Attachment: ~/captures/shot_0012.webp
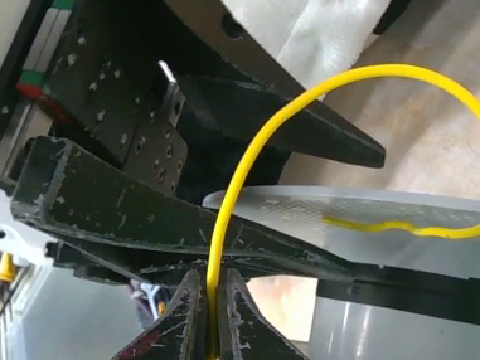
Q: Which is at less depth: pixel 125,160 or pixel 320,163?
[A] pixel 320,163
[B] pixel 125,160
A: B
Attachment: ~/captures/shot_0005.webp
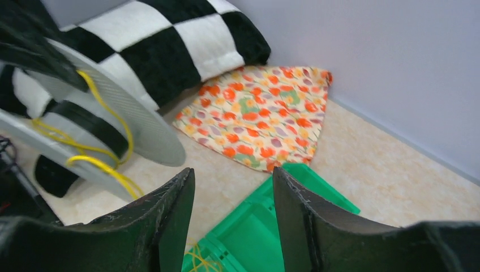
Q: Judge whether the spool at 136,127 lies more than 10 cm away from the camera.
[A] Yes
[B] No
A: A
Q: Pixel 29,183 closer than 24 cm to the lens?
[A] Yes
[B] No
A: B
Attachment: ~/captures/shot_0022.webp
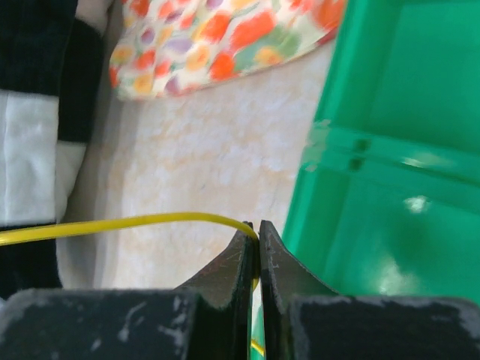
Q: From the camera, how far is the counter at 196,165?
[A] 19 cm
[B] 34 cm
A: B
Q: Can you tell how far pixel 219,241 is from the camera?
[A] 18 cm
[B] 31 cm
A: B
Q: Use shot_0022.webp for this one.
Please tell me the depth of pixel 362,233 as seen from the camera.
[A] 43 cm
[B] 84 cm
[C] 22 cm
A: C
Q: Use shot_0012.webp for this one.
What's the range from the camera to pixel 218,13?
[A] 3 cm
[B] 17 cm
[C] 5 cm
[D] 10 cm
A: B
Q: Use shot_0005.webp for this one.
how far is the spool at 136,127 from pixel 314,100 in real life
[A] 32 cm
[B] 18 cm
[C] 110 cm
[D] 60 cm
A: D
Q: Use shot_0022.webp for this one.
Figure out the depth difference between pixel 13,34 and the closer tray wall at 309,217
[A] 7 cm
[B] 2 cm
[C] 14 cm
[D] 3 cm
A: C
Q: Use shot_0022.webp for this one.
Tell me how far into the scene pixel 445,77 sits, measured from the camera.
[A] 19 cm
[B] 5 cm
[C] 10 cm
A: A
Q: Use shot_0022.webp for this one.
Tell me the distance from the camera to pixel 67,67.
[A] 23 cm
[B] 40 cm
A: B
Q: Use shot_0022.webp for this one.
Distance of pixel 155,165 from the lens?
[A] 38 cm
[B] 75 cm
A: A
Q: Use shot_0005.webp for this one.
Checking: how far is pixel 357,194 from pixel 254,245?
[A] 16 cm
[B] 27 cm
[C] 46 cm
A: B
